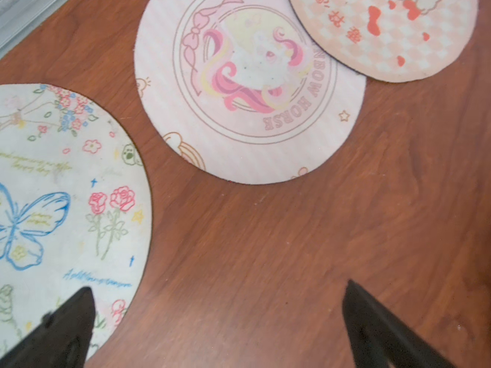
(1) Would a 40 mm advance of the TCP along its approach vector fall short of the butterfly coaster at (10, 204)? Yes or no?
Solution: Yes
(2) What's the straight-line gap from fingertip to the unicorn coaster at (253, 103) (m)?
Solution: Around 0.123 m
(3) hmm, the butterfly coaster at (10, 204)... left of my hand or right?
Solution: Left
